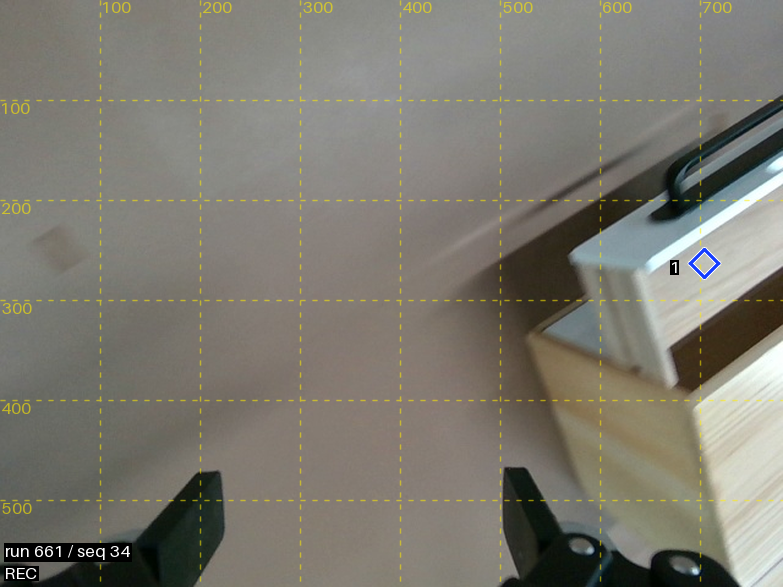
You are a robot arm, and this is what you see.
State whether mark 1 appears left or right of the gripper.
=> right
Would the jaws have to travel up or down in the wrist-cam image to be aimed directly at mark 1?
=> up
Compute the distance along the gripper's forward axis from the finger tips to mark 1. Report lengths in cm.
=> ~21.8 centimetres
